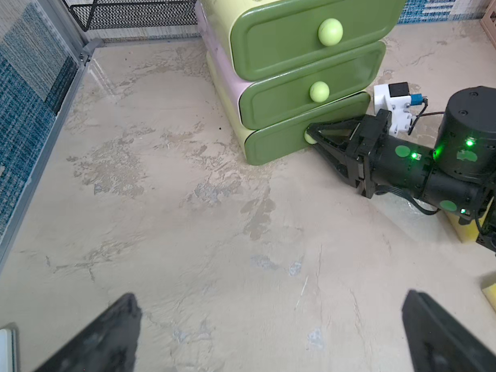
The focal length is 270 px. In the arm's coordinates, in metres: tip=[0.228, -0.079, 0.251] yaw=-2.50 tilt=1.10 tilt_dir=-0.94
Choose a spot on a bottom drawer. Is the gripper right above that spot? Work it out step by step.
Bottom drawer: at (265, 144)
Going straight down, the gripper lands at: (274, 347)
Error right in the image ≈ -0.012 m
Error up in the image ≈ 0.214 m
Image right, in the arm's axes = (cos(yaw), sin(yaw)) = (cos(-2.50), sin(-2.50)) = (-0.801, -0.598)
Image up, in the arm's axes = (-sin(yaw), cos(yaw)) = (0.598, -0.801)
Move = error right × image right + error up × image up = -0.012 × (-0.801, -0.598) + 0.214 × (0.598, -0.801) = (0.138, -0.164) m
Goal = tip + move = (0.228, -0.079) + (0.138, -0.164) = (0.366, -0.243) m
Distance to move = √(0.138² + (-0.164)²) = 0.214 m
Lined up (within 0.02 m)? 0.214 ≥ 0.02, so no
